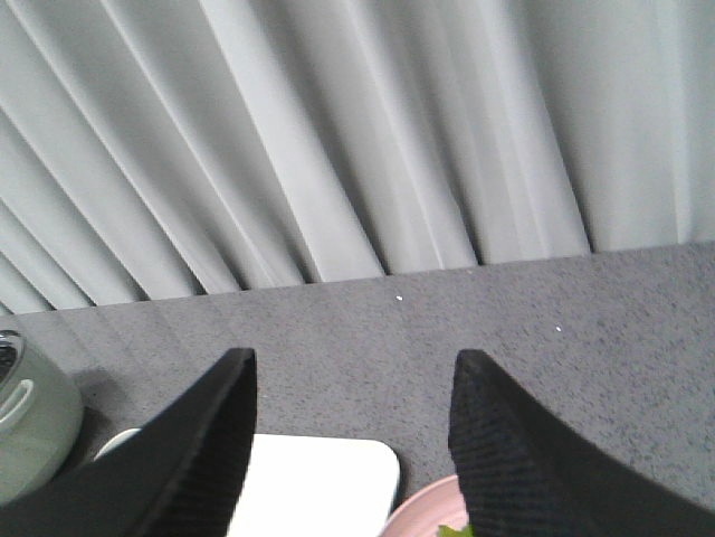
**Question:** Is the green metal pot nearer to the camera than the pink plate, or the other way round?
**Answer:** The pink plate.

